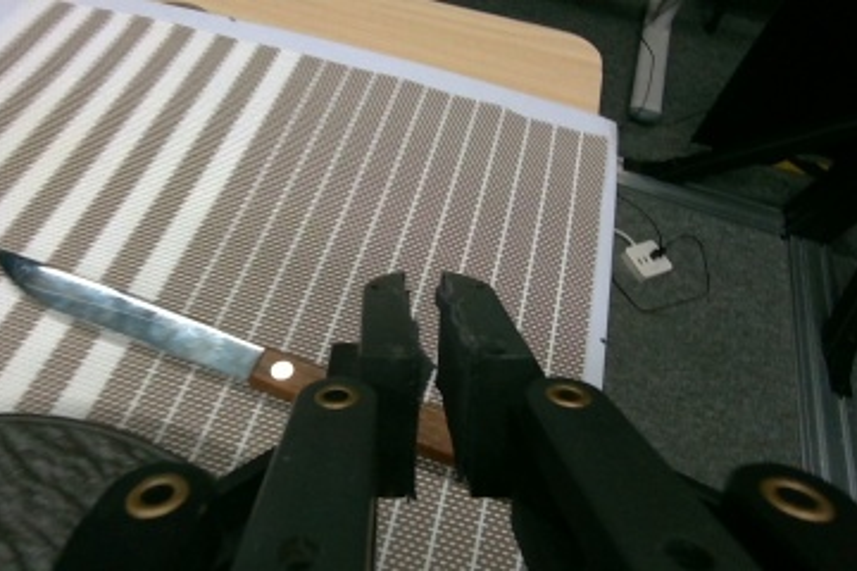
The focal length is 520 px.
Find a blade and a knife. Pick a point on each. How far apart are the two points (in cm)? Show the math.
Blade: at (70, 293), depth ≈ 18.2 cm
Knife: at (277, 372), depth ≈ 16.3 cm
Difference across the image ≈ 8.1 cm
Depth difference = 18.2 - 16.3 = 1.9 cm
Distance = sqrt(difference across the image^2 + depth difference^2) = sqrt(8.1^2 + 1.9^2) = 8.3 cm
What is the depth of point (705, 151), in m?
1.124
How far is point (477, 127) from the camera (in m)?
0.236
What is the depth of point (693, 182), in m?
1.101
